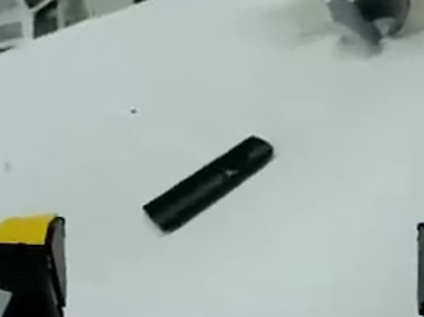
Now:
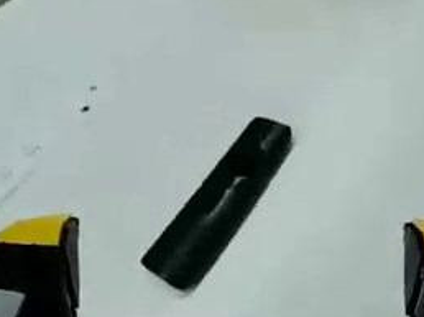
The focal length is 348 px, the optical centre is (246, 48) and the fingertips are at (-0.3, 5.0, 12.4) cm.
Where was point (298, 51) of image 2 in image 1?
[303, 99]
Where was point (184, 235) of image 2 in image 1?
[177, 199]
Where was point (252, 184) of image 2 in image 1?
[234, 178]
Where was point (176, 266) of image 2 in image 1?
[166, 218]
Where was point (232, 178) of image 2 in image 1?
[224, 170]
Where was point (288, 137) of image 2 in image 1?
[269, 155]
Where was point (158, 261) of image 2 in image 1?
[155, 211]
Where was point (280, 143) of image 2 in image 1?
[261, 158]
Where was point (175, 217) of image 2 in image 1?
[175, 185]
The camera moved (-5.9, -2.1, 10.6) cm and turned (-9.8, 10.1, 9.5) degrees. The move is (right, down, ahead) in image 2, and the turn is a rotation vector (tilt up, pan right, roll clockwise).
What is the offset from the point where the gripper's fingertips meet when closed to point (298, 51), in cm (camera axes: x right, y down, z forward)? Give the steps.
Same point in image 1: (303, 99)
Lens distortion: small
Corrected for the turn = (303, 99) rotated by (9.8, -10.1, -9.5) degrees = (244, 34)
Shift in x = 244 − 298 = -54 px
Pixels from centre = 244 − 246 = -2 px
Depth = (focal length × move right − pixels from centre × move ahead) / shift = (348 × (-5.9) − (-2) × 10.6) / (-54) = (-2053.2 − (-21.2)) / (-54) = -2032 / (-54) = 37.6 cm
Right of the camera = (x − centre x) × depth / focal length = (298 − 246) × 37.6 / 348 = 5.6 cm
Down from the camera = (y − centre y) × depth / focal length = (51 − 48) × 37.6 / 348 = 0.3 cm
Offset = (right, down, depth) − fingertips = (5.6, 0.3, 37.6) − (-0.3, 5.0, 12.4) = (5.9, -4.7, 25.2) cm
Between the fingers? no
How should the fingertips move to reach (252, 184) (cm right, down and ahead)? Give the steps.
Same point in image 1: (234, 178)
Lens distortion: small
Corrected for the turn = (234, 178) rotated by (9.8, -10.1, -9.5) degrees = (190, 120)
Shift in y = 120 − 184 = -64 px
Pixels from centre = 120 − 48 = 72 px
Depth = (focal length × move down − pixels from centre × move ahead) / shift = (348 × (-2.1) − 72 × 10.6) / (-64) = (-730.8 − 763.2) / (-64) = -1494 / (-64) = 23.3 cm
Right of the camera ≈ 0.4 cm
Down from the camera ≈ 9.6 cm
Offset = (right, down, depth) − fingertips = (0.4, 9.6, 23.3) − (-0.3, 5.0, 12.4) = (0.7, 4.6, 10.9) cm
Between the fingers? no
